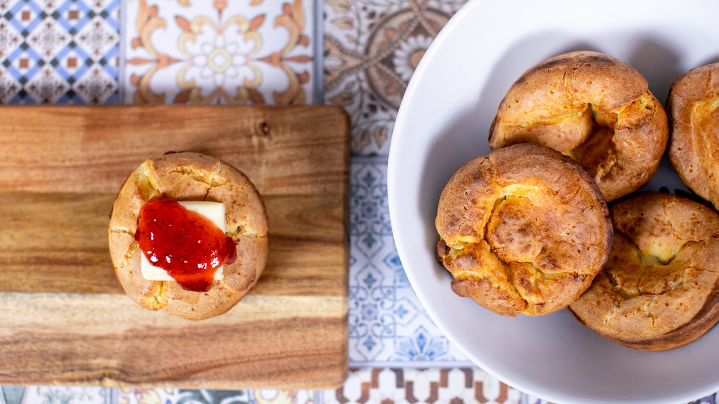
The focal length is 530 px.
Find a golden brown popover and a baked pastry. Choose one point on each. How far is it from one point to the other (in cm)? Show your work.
Golden brown popover: at (523, 230), depth: about 22.4 cm
Baked pastry: at (588, 119), depth: about 24.1 cm
Gap across the image: about 6.0 cm
Depth gap = 24.1 - 22.4 = 1.7 cm
Distance = sqrt(gap across the image^2 + depth gap^2) = sqrt(6.0^2 + 1.7^2) = 6.2 cm
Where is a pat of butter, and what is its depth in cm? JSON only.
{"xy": [195, 207], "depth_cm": 24.9}
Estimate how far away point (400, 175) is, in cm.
23.8
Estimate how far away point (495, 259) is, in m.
0.23
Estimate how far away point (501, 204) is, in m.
0.23
